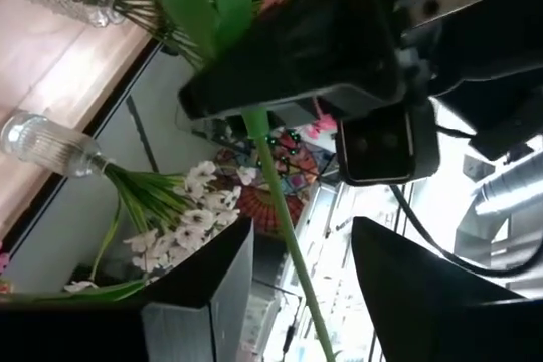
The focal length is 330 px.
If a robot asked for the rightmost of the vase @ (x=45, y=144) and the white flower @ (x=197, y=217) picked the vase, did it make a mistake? Yes.
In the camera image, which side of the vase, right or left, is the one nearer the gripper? Right.
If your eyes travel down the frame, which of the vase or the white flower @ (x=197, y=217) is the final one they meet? The white flower.
